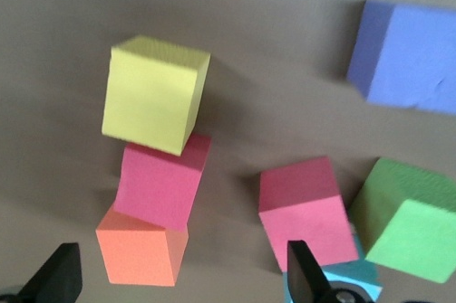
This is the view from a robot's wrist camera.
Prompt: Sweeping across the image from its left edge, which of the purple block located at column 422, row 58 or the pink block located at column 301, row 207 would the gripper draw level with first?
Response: The pink block.

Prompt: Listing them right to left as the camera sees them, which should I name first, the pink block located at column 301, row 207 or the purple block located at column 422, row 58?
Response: The purple block.

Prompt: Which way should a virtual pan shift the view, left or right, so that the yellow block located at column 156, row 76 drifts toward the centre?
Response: Left.

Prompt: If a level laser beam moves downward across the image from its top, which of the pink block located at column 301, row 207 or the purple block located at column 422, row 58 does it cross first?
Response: The purple block.

